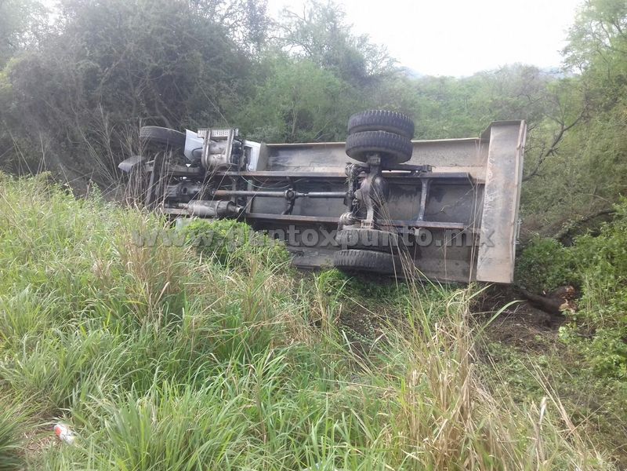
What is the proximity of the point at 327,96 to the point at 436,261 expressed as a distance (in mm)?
6513

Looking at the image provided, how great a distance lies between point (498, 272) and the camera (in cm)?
415

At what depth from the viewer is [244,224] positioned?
4.70 meters

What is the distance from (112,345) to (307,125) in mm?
8134

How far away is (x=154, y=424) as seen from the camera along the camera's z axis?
6.33 feet

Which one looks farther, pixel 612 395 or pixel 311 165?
pixel 311 165

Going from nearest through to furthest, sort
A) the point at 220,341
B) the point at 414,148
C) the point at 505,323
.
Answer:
the point at 220,341 < the point at 505,323 < the point at 414,148

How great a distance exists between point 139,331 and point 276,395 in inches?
39.0

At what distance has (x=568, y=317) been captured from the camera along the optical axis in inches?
165

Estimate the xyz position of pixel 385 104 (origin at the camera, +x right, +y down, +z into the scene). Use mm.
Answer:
(1946, -3524, 12234)

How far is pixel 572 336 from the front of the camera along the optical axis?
11.9 ft

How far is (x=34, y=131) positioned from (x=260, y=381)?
28.7 feet

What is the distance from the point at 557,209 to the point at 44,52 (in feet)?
33.0

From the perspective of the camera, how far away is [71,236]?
3.94 meters

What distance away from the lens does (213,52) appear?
408 inches

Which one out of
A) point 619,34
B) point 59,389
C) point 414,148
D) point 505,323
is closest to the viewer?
point 59,389

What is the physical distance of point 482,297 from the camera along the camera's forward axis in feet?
14.6

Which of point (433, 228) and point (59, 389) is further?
point (433, 228)

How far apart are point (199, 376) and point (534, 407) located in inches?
69.1

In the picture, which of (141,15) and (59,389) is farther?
(141,15)

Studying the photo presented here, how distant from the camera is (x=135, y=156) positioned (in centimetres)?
638

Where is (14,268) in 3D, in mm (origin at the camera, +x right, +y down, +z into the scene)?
(-2248, 244, 3426)

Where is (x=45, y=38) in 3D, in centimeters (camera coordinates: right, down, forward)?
(-559, -409, 949)
